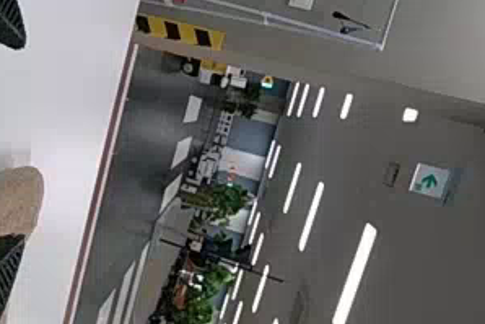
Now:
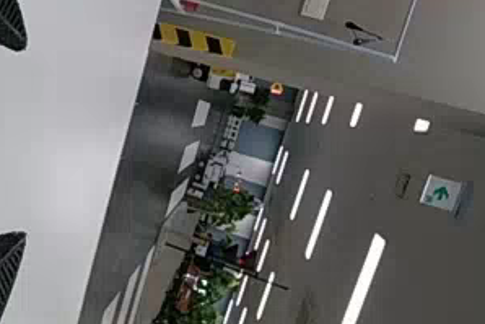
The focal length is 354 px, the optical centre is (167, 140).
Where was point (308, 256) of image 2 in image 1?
[301, 248]
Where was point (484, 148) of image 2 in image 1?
[470, 136]
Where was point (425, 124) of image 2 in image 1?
[413, 113]
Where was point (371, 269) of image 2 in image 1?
[364, 258]
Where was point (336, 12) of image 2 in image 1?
[322, 1]
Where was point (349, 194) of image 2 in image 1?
[340, 186]
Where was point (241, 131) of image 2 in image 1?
[233, 126]
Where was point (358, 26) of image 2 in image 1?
[345, 16]
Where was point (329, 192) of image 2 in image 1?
[321, 185]
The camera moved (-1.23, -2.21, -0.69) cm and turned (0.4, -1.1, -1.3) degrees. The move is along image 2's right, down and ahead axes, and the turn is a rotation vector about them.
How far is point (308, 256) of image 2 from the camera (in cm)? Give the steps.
Match in image 1: (301, 248)
Lens distortion: small
With the camera's turn undone = (301, 248) rotated by (-0.4, 1.1, 1.3) degrees = (307, 255)
Disparity in x = 307 - 308 = -1 px, too small to triangulate
Estimated depth ≈ 611.2 cm
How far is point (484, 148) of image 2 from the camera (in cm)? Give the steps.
Match in image 1: (470, 136)
Lens distortion: small
With the camera's turn undone = (470, 136) rotated by (-0.4, 1.1, 1.3) degrees = (482, 145)
Disparity in y = 145 - 148 = -3 px, too small to triangulate
Estimated depth ≈ 257.8 cm
